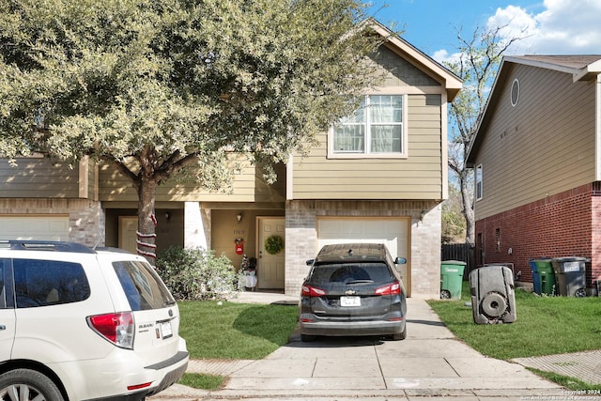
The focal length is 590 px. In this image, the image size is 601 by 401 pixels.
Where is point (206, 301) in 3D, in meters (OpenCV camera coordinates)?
(-2.19, 2.36, 13.73)

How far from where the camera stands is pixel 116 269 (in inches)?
207

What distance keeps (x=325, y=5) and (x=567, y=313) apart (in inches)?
288

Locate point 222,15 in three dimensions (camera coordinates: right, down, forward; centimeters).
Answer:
(-132, -311, 994)

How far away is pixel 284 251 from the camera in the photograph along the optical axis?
17.7 meters

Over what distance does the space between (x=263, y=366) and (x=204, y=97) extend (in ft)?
15.9

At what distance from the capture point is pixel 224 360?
8555mm

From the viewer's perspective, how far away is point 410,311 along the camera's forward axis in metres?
13.0

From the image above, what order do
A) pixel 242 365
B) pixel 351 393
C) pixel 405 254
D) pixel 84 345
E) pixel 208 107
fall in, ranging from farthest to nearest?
pixel 405 254 → pixel 208 107 → pixel 242 365 → pixel 351 393 → pixel 84 345

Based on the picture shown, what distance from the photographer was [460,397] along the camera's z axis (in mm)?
6625

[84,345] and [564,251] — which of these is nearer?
[84,345]

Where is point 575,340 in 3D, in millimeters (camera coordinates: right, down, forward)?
(4192, 2135, 9008)

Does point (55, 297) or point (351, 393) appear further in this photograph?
point (351, 393)

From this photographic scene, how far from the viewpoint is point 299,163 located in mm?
14789

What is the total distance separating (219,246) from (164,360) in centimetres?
1263

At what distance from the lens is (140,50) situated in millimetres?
9695

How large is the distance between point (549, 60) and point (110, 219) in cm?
1385

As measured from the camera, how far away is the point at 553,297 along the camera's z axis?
13.7 metres

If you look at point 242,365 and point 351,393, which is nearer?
point 351,393

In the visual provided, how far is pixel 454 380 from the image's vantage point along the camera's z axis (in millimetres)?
7270

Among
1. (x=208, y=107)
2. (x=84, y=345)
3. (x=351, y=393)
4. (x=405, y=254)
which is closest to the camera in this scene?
(x=84, y=345)

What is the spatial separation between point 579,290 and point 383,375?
848cm

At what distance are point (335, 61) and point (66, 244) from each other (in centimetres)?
703
